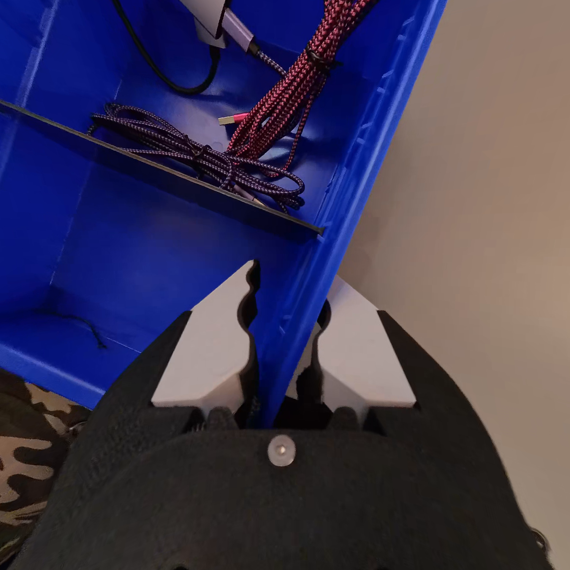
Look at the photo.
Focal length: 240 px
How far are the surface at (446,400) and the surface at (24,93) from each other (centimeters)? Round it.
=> Approx. 26 centimeters.
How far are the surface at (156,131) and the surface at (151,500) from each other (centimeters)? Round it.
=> Approx. 20 centimeters.
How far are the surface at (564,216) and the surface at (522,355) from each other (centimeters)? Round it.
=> Approx. 11 centimeters.
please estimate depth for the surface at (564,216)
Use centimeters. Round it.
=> Approx. 17 centimeters.
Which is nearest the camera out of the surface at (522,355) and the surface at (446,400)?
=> The surface at (446,400).
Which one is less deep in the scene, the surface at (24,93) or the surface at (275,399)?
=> The surface at (275,399).
